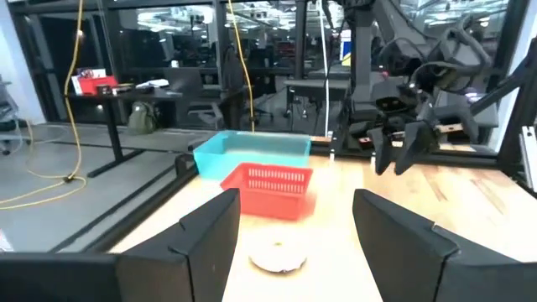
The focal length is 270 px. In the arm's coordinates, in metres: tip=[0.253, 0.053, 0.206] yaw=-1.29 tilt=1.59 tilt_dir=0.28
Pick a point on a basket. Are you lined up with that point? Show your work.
Basket: at (277, 196)
Spot straight below the gripper: below the picture
Error right in the picture ≈ 0.002 m
Error up in the picture ≈ 0.323 m
Picture right, in the arm's axes = (cos(yaw), sin(yaw)) = (cos(-1.29), sin(-1.29)) = (0.277, -0.961)
Picture up, in the arm's axes = (-sin(yaw), cos(yaw)) = (0.961, 0.277)
Move = error right · picture right + error up · picture up = 0.002 · (0.277, -0.961) + 0.323 · (0.961, 0.277) = (0.311, 0.088) m
Goal = tip + move = (0.253, 0.053) + (0.311, 0.088) = (0.564, 0.141) m
Distance to move = √(0.311² + 0.088²) = 0.323 m
Lined up (within 0.02 m)? 0.323 ≥ 0.02, so no
